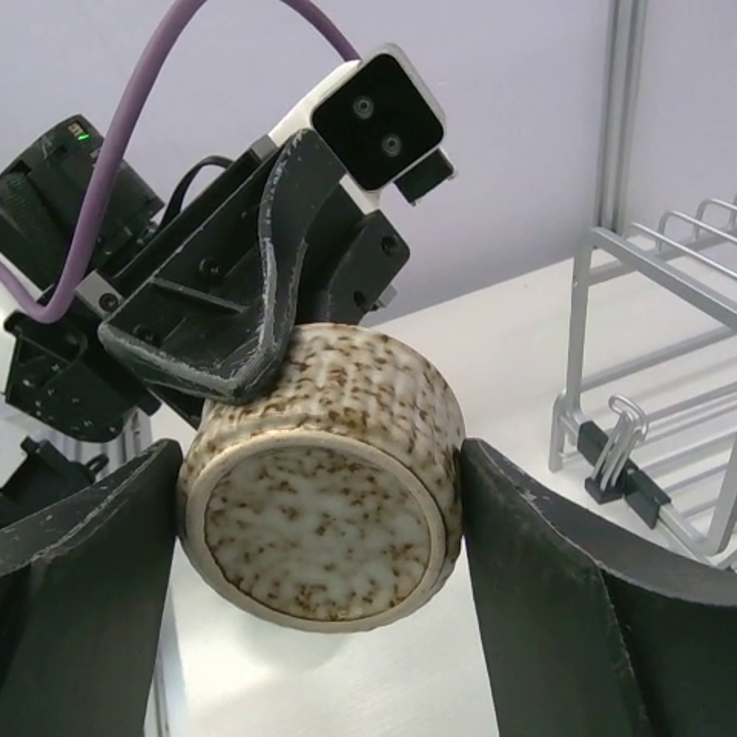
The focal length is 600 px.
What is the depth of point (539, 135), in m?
0.771
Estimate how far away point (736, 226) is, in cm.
41.8
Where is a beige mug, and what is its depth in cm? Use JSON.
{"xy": [326, 469], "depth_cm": 12.2}
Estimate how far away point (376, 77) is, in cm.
22.6
